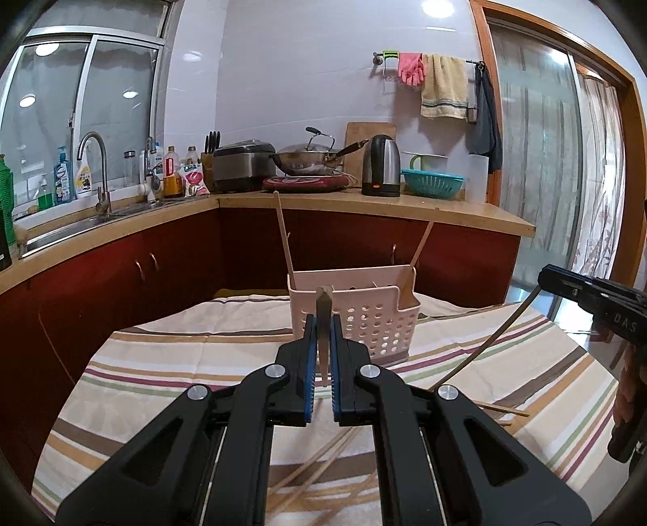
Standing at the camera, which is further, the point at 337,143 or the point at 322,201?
the point at 337,143

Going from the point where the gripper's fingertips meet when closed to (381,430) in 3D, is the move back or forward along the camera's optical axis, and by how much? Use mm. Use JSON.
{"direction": "back", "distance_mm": 81}

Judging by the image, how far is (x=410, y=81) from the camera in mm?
879

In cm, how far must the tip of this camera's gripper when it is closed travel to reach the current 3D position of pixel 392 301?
19.9

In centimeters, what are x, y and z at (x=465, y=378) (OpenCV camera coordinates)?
(22.0, 18.1, 31.2)

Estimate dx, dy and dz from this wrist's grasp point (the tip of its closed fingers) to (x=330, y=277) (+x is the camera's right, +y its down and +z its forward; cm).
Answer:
(0.9, -1.2, 21.9)

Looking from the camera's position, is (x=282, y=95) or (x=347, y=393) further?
(x=282, y=95)

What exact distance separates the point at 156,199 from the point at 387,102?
4.194 feet

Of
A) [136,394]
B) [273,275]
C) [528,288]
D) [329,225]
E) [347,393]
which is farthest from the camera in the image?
[528,288]

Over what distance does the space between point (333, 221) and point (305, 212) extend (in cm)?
10.3

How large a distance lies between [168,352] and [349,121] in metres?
1.273

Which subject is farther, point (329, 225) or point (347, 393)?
point (329, 225)

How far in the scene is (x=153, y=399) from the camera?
10.08 inches

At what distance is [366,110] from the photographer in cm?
111.3

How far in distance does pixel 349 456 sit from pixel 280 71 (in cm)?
169.5

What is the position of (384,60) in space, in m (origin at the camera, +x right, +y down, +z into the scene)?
(0.309, -1.020, 0.939)

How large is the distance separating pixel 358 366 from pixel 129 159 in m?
1.494

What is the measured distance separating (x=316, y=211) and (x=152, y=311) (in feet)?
2.061

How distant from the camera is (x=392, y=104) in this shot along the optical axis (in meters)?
1.057

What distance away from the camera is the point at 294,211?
2.682 ft

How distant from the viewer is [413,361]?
0.363 meters

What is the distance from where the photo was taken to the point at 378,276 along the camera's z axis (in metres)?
0.363

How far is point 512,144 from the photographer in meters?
1.066

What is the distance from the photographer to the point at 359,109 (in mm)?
1123

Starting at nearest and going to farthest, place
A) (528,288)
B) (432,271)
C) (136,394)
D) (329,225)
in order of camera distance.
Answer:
1. (136,394)
2. (432,271)
3. (329,225)
4. (528,288)

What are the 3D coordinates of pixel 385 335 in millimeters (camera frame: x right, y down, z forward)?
(85, 102, 329)

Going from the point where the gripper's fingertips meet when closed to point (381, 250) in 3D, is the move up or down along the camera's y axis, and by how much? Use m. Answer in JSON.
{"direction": "up", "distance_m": 0.068}
